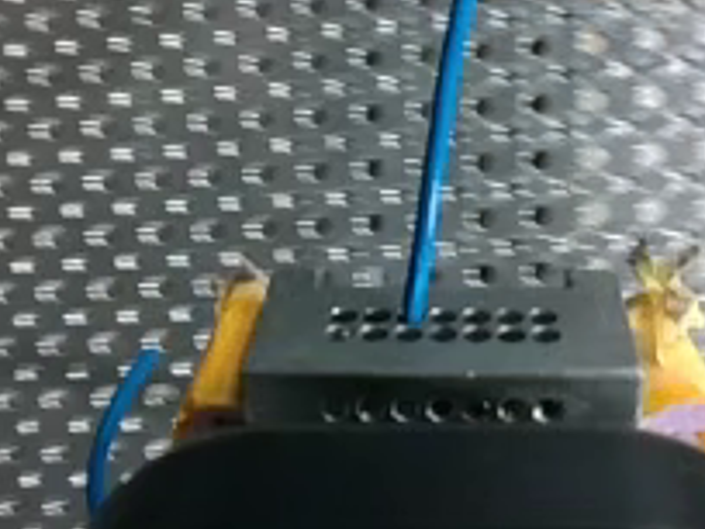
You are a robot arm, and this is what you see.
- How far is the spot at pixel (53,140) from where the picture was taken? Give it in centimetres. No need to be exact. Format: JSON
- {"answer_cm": 41}
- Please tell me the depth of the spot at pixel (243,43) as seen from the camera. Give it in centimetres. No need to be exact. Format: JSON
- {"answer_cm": 40}
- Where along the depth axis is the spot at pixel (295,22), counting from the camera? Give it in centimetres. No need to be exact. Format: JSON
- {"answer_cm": 40}
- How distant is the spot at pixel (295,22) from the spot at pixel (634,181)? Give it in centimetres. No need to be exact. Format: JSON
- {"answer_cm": 14}
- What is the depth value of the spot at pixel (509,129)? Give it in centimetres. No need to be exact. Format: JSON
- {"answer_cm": 38}
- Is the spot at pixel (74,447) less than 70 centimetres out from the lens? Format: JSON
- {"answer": true}
